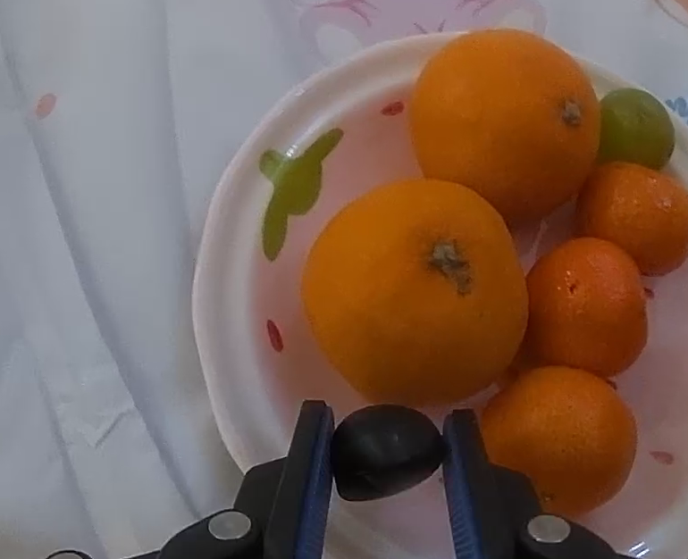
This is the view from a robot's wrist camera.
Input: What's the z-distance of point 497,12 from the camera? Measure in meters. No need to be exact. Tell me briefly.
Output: About 0.21 meters from the camera.
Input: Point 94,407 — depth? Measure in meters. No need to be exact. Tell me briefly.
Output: Around 0.14 meters.
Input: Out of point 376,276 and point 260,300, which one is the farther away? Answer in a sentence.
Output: The farther one is point 260,300.
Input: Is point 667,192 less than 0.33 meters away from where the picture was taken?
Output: Yes
